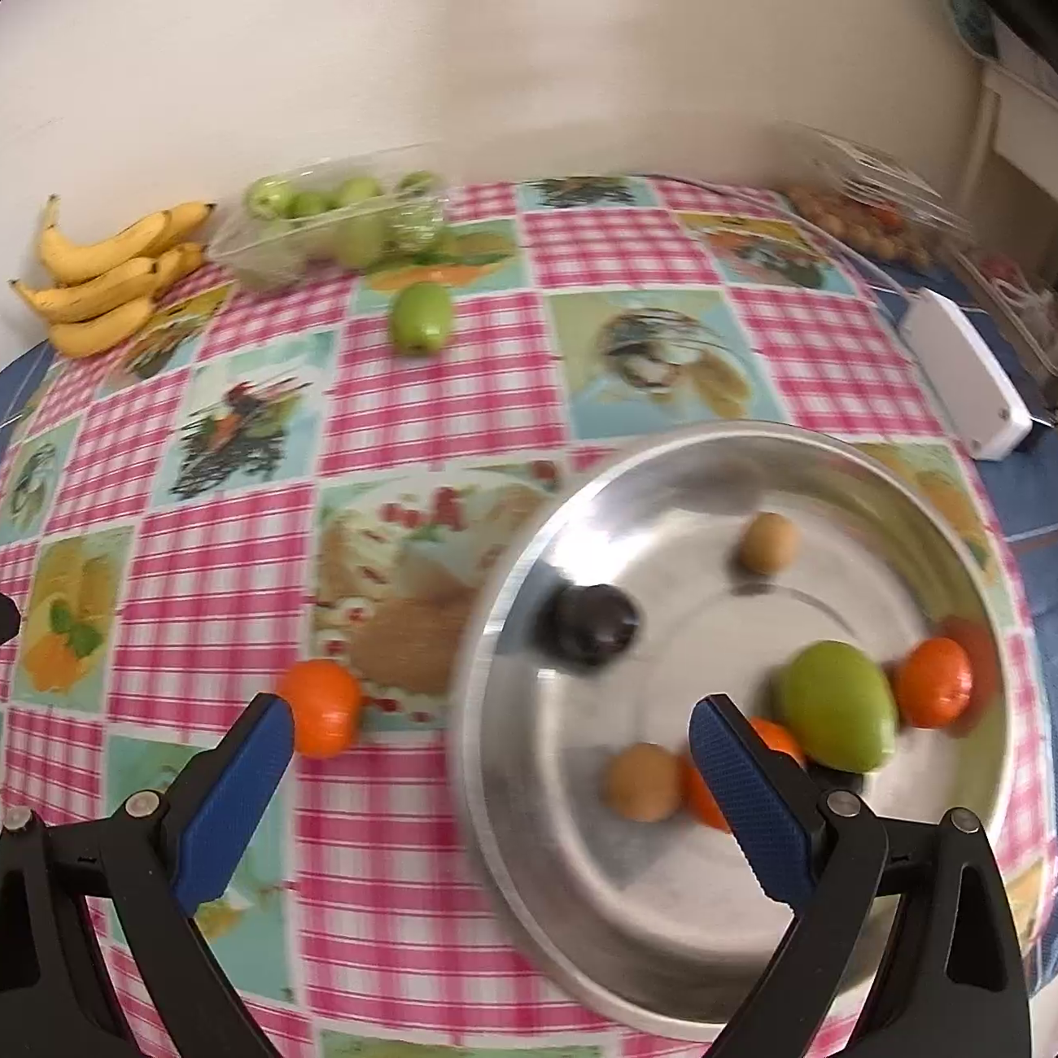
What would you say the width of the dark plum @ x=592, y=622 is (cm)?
3.3 cm
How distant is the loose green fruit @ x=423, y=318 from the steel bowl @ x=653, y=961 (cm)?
30.1 cm
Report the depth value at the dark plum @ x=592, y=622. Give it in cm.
16.8 cm
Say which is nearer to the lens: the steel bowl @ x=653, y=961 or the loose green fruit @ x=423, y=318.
the steel bowl
